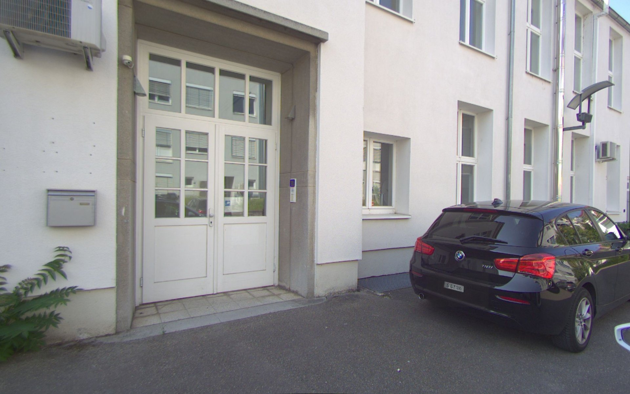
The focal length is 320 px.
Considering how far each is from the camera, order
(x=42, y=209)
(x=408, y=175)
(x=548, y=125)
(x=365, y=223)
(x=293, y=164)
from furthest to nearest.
(x=548, y=125) > (x=408, y=175) > (x=365, y=223) > (x=293, y=164) > (x=42, y=209)

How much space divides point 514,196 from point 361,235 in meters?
5.14

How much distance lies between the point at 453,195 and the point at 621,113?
10.2 metres

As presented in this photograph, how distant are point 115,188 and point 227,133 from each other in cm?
177

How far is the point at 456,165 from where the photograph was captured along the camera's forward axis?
7.68m

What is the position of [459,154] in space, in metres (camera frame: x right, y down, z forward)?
(3.91, -1.19, 8.91)

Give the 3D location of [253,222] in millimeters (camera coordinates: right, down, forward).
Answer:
(-970, 334, 4919)

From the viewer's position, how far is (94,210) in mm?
3125

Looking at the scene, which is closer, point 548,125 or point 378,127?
point 378,127

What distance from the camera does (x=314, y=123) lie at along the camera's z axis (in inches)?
177

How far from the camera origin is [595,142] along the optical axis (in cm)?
1087

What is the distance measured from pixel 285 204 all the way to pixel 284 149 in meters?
0.84

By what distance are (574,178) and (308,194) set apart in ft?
35.8

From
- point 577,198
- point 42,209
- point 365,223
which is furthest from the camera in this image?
point 577,198

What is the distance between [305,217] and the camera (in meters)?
4.48

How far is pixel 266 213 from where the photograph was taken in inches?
198

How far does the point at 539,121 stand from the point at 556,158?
3.58 feet

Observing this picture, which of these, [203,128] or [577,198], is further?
[577,198]

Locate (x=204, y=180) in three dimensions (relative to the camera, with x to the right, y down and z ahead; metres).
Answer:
(-1.52, -0.24, 4.36)

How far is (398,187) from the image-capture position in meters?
6.47

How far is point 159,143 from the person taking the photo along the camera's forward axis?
7764mm

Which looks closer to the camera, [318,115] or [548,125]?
[318,115]

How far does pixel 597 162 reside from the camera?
11.3 metres
